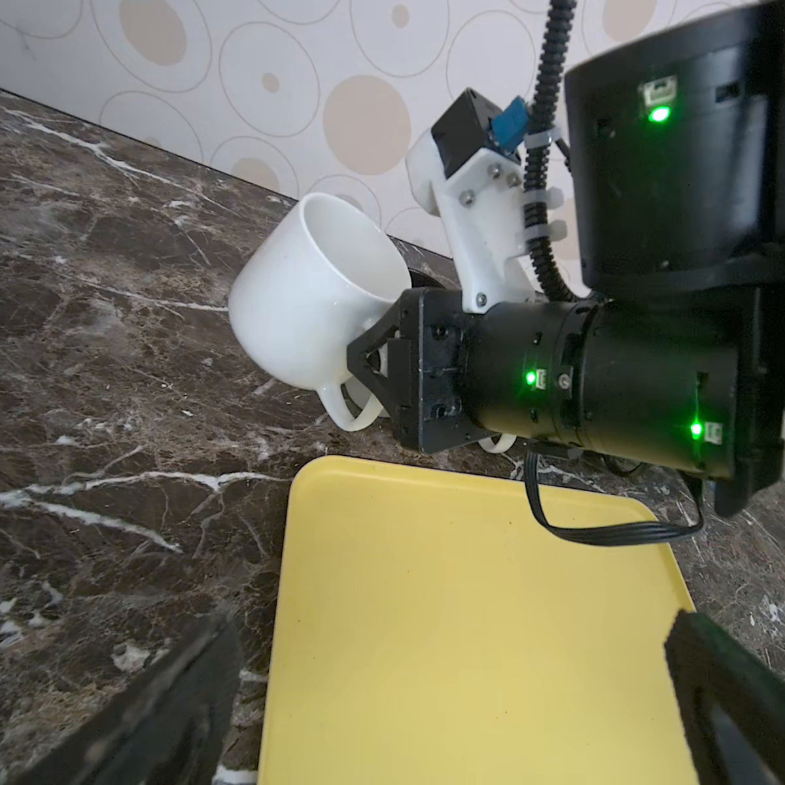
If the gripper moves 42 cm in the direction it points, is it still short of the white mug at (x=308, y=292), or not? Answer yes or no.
No.

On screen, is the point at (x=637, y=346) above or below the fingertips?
The point at (x=637, y=346) appears above the fingertips in the photo.

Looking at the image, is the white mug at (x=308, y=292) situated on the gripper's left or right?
My answer: left.

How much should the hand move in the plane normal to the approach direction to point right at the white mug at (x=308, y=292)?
Shift 7.8 cm to the left and 2.5 cm up.

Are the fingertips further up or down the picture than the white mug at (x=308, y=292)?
The fingertips are further down in the picture.

